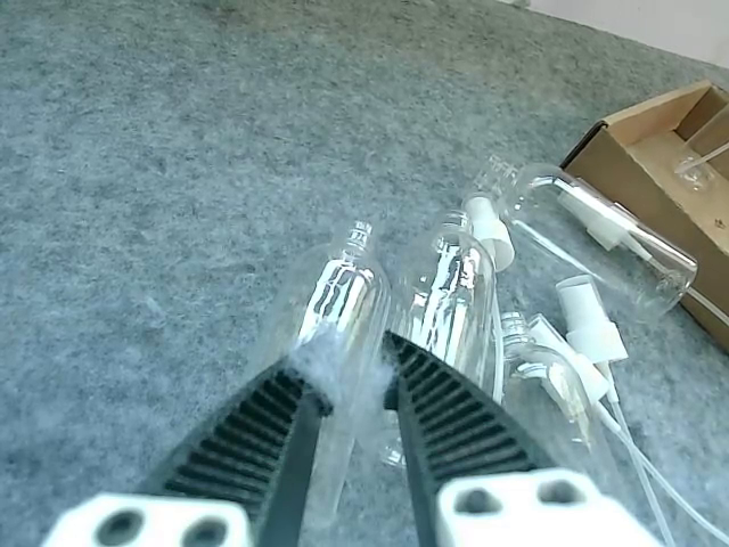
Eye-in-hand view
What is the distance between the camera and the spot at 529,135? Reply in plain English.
Somewhere near 0.332 m.

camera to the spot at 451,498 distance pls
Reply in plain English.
Around 0.077 m.

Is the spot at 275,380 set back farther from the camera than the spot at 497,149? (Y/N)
N

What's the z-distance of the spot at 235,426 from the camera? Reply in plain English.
Close to 0.100 m.

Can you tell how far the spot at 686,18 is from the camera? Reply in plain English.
Approximately 0.450 m.

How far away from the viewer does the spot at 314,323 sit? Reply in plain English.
Roughly 0.170 m from the viewpoint.

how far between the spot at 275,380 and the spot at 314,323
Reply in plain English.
The distance is about 0.054 m.

